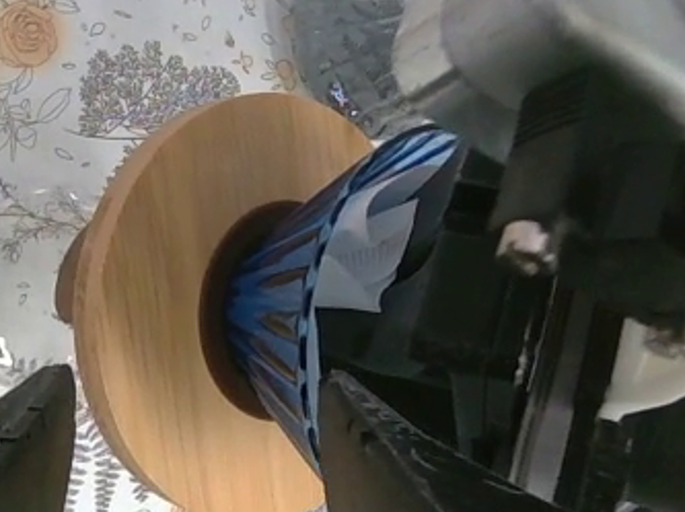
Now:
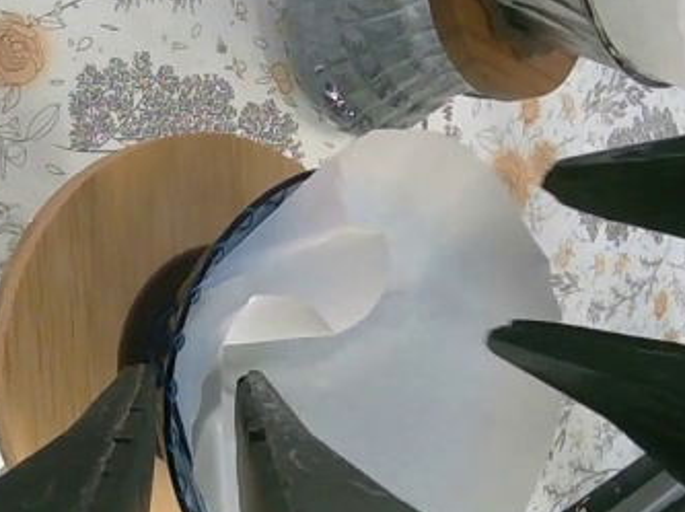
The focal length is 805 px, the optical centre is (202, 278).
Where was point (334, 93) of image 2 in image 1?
[337, 92]
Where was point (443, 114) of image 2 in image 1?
hidden
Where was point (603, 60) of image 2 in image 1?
hidden
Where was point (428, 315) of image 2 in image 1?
hidden
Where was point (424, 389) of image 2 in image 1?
hidden
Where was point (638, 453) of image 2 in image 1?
hidden
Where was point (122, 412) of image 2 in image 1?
on the gripper
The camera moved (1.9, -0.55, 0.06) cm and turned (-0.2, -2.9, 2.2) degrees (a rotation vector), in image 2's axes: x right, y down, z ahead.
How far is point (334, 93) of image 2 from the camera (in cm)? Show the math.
In image 1: (337, 92)
Lens distortion: small
Corrected for the turn = (337, 92) rotated by (0.2, 2.9, -2.2) degrees = (372, 81)
Shift in x = 372 - 334 = 38 px
Pixels from centre = 372 - 202 = 170 px
Depth = (focal length * move right - pixels from centre * move ahead) / shift = (805 * 1.9 - 170 * 0.06) / 38 = (1529.5 - 10.2) / 38 = 1519.3 / 38 = 40.0 cm
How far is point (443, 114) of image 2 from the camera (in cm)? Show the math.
In image 1: hidden, so can't triangulate
Depth ≈ 48.0 cm
